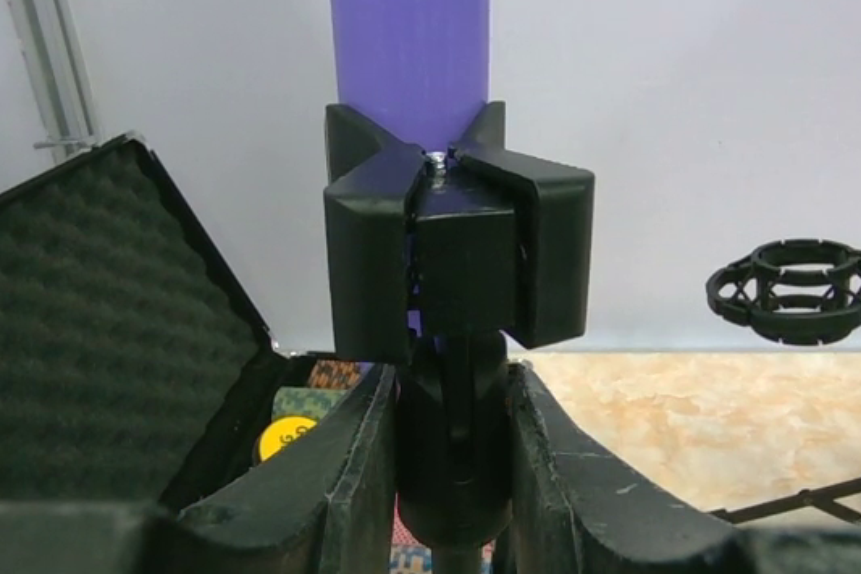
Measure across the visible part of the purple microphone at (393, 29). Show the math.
Physical size ~ 2.8 cm
Endpoints: (333, 29), (488, 29)
Size in pixels = 488 - 333 = 155 px
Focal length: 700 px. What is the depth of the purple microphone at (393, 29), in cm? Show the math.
Depth = focal length * physical size / size in pixels = 700 * 2.8 / 155 = 12.6 cm
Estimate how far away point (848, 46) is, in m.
0.547
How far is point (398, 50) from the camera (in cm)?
12.1
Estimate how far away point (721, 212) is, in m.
0.617
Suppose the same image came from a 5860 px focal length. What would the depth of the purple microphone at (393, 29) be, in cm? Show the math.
Depth = focal length * physical size / size in pixels = 5860 * 2.8 / 155 = 105.9 cm
